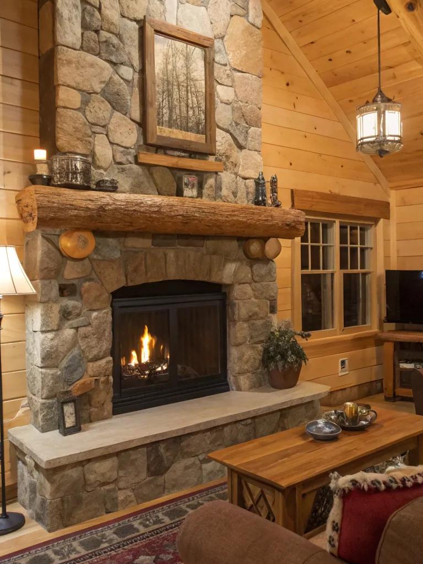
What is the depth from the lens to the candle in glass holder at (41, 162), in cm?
323.8
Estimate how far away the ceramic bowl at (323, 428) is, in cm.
288.9
